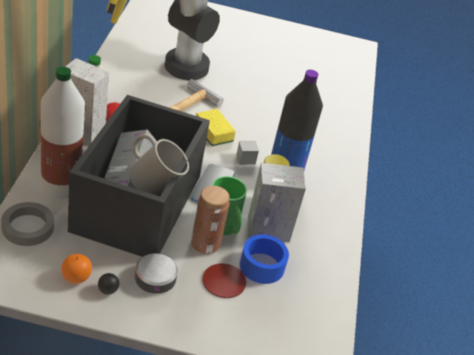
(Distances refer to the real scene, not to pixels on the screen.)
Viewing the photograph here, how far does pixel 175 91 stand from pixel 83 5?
1932 millimetres

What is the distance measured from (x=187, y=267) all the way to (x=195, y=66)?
0.712 metres

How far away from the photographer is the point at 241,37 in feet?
7.747

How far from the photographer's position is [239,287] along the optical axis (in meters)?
1.597

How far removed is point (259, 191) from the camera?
1.630m

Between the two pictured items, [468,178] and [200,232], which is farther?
[468,178]

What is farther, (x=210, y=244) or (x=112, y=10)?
(x=112, y=10)

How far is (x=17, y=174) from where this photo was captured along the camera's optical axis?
96.79 inches

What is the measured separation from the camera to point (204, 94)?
2.067m

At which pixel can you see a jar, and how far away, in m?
(209,220), 1.584 m

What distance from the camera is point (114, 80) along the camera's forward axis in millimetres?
2082

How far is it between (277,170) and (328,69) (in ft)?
2.461

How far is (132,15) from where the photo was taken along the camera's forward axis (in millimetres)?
2351

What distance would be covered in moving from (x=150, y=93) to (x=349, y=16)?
238.6 centimetres

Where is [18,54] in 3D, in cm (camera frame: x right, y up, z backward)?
(-62.3, 35.2, -220.4)

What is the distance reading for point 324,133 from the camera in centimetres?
205.8

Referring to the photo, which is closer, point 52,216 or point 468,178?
point 52,216

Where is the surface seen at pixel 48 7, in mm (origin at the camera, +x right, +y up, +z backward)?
(-576, 520, -2361)
